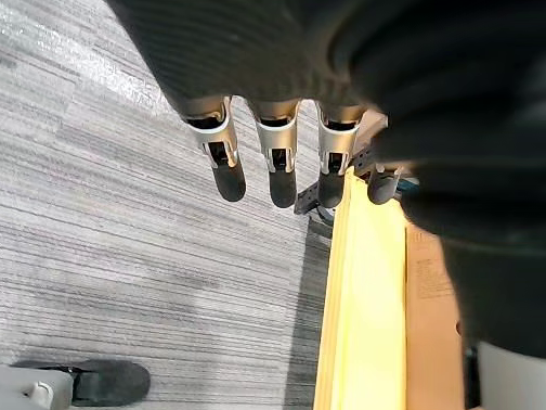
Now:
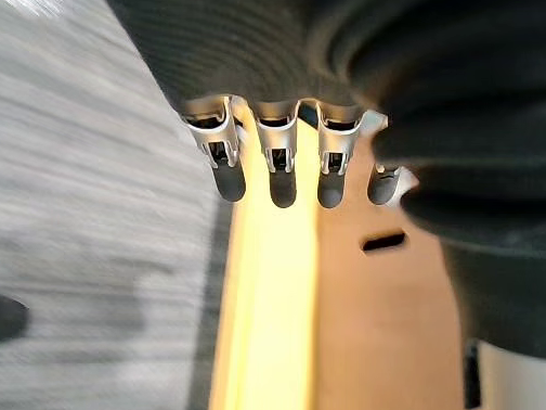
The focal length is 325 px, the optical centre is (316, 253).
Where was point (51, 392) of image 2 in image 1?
out of view
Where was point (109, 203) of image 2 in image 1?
[217, 275]
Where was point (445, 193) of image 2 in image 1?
on the gripper
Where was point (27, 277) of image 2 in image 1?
[151, 344]
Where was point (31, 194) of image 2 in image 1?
[159, 271]
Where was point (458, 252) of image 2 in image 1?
on the gripper
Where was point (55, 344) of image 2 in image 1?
[168, 407]
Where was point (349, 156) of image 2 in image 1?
on the gripper
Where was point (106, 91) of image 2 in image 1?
hidden
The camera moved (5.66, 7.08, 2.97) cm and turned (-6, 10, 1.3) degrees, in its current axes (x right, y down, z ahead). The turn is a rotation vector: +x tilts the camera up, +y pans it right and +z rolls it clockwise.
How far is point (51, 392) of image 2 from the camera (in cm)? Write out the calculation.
Same point in image 1: out of view, so can't triangulate
Estimated depth ~ 47.7 cm
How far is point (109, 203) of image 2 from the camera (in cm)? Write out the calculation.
Same point in image 1: (217, 275)
Lens distortion: small
Corrected for the turn = (217, 275) rotated by (6, -10, -1.3) degrees = (151, 244)
Disparity in x = 151 - 109 = 42 px
Pixels from centre = 151 - 316 = -165 px
Depth = (focal length * move right - pixels from centre * move ahead) / disparity = (325 * 5.66 - (-165) * 2.97) / 42 = (1839.5 - (-490.05)) / 42 = 2329.55 / 42 = 55.5 cm
